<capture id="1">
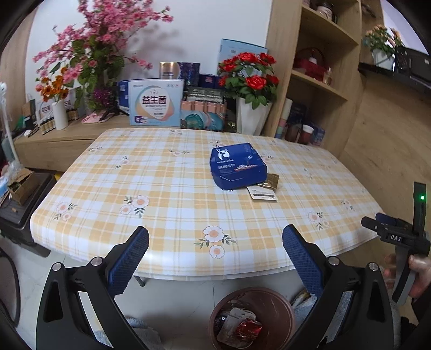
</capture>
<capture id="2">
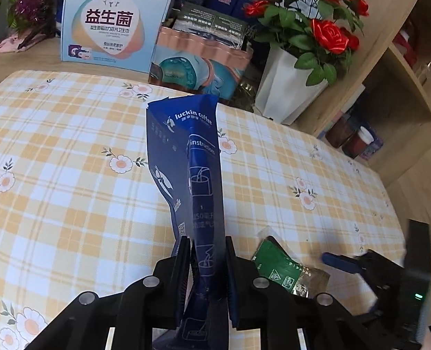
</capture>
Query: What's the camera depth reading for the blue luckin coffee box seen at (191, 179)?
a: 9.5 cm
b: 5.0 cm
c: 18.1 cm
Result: a
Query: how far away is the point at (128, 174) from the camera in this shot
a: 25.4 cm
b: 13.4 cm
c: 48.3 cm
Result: a
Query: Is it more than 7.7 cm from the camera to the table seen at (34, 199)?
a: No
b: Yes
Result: b
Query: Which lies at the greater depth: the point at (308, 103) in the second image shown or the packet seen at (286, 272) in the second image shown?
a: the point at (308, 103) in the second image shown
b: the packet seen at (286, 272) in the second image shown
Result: a
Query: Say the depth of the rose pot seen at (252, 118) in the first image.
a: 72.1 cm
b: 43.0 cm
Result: a
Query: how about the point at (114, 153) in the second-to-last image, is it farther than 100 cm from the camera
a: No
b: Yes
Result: a
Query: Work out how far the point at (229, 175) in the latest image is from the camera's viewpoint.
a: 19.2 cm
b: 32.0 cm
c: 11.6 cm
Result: b
